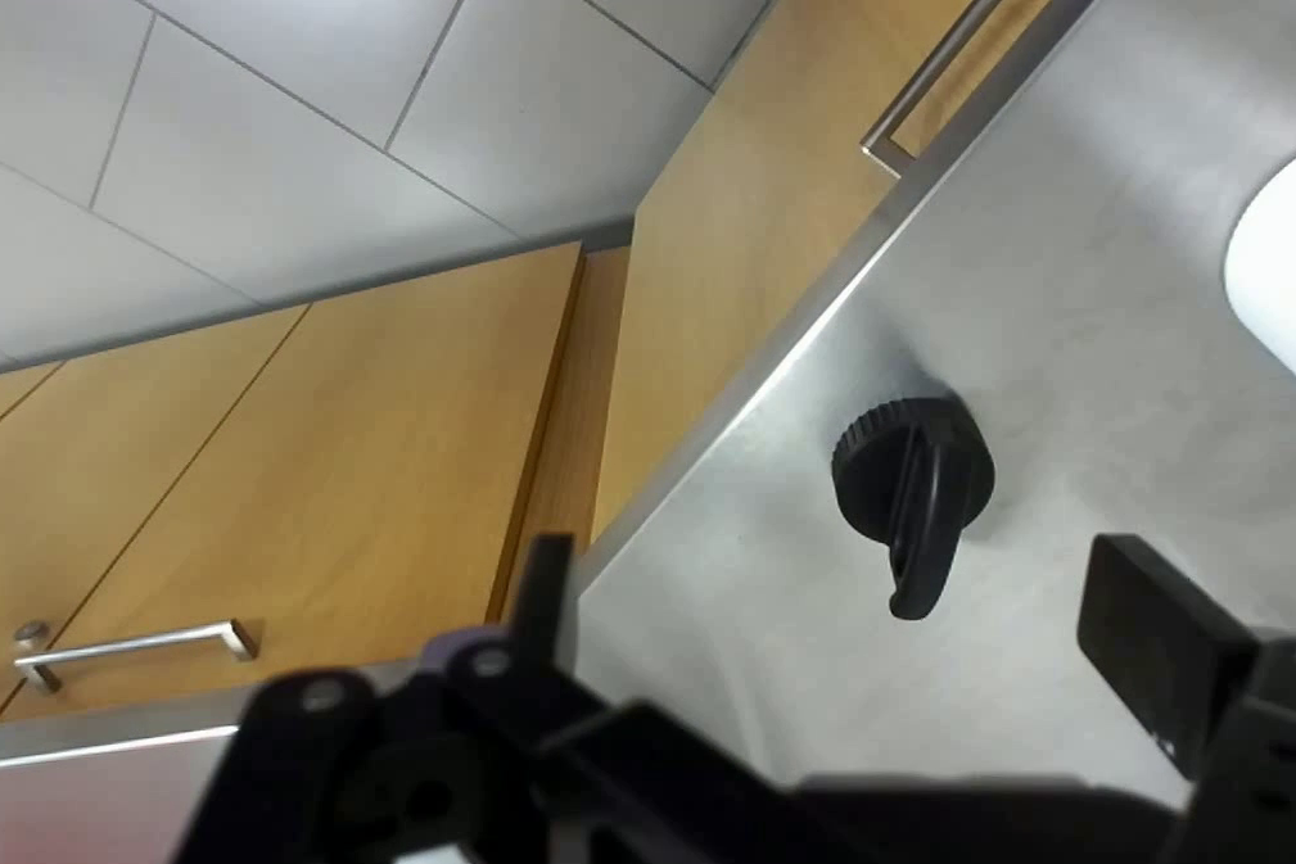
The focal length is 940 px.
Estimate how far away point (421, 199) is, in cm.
131.7
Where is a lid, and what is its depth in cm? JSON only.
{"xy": [913, 494], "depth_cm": 40.0}
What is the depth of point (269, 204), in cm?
132.5
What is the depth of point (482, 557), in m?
0.66
